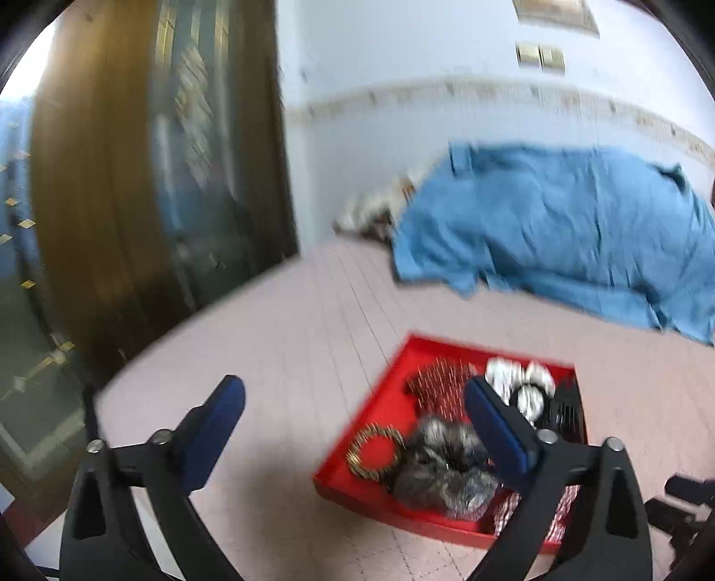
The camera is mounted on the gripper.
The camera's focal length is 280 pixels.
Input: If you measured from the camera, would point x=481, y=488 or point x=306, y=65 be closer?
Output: point x=481, y=488
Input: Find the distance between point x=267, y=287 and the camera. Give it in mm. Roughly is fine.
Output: approx. 608 mm
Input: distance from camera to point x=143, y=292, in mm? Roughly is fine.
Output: approx. 649 mm
